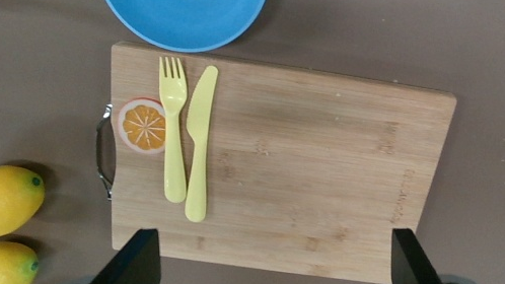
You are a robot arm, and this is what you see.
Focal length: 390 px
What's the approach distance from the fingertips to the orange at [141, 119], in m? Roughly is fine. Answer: 0.22
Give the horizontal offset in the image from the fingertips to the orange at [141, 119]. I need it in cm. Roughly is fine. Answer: 14 to the left
